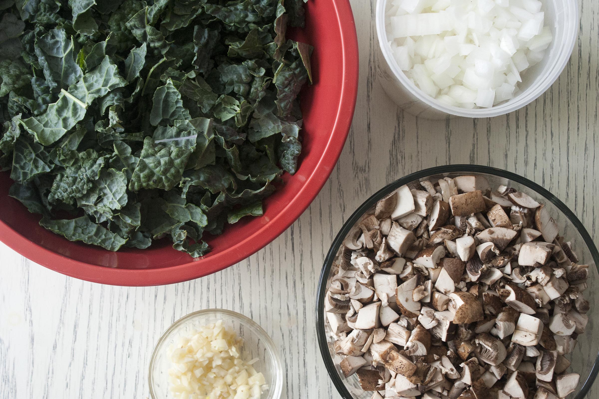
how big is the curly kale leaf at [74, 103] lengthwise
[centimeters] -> 6.6 cm
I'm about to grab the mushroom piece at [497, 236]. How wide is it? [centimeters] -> 1.3 cm
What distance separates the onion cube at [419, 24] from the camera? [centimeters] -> 38.8 cm
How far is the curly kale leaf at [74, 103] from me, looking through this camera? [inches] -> 14.5 in
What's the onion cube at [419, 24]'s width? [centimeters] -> 1.4 cm
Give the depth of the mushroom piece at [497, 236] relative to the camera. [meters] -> 0.387 m
